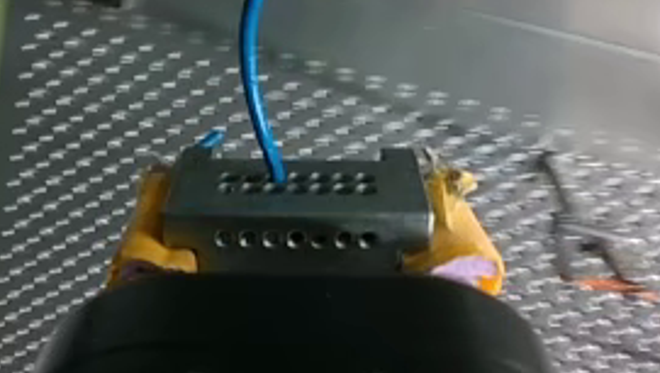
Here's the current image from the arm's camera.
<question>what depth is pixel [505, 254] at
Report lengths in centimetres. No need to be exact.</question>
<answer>Around 49cm.</answer>
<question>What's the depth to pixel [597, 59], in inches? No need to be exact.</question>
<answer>Roughly 17in from the viewpoint.</answer>
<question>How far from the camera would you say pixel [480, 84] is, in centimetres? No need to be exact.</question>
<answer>Depth: 45cm.</answer>
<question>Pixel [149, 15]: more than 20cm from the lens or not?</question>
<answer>Yes</answer>
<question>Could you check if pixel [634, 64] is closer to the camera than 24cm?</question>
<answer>No</answer>
